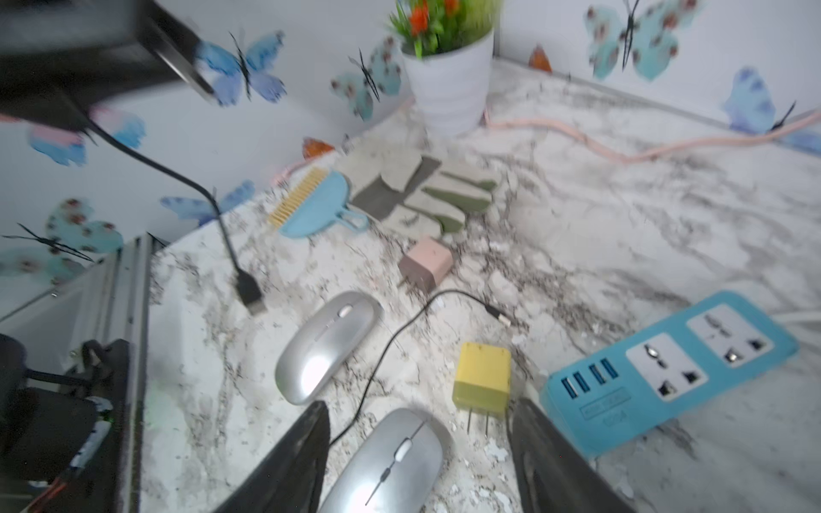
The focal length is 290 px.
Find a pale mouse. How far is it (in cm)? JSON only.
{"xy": [335, 330], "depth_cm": 27.3}
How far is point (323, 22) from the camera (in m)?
0.462
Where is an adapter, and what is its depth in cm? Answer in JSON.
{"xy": [634, 385], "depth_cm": 19.0}
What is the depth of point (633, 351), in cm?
20.2
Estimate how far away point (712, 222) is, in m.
0.276
